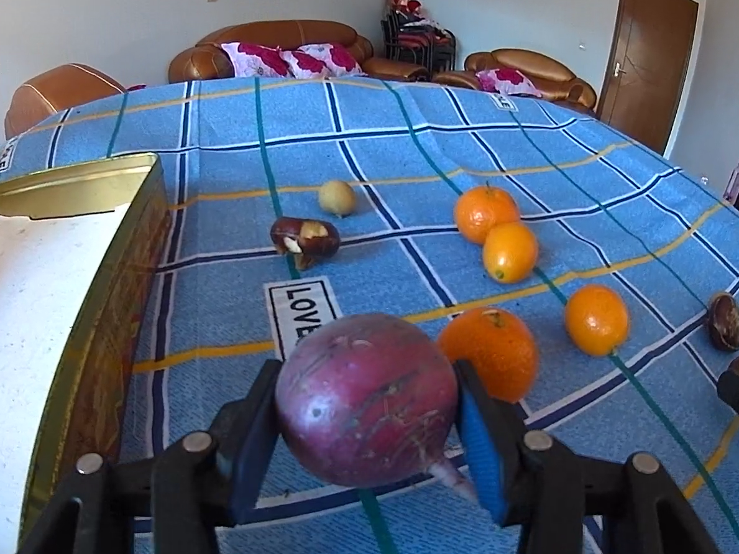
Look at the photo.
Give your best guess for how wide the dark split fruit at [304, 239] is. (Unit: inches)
roughly 1.5 in

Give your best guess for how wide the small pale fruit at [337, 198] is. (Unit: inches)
roughly 1.1 in

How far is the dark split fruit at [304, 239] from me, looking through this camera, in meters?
roughly 0.208 m

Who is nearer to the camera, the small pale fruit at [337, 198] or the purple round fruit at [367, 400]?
the purple round fruit

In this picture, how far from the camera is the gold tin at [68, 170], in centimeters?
roughly 22.1 cm

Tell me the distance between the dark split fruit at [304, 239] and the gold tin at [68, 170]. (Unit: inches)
roughly 8.2 in

